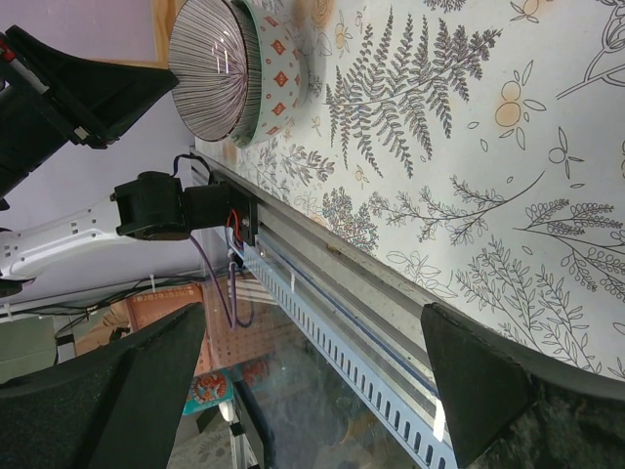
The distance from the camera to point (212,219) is 545 millimeters.
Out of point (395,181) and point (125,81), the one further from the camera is point (125,81).
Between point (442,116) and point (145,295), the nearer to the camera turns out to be point (442,116).
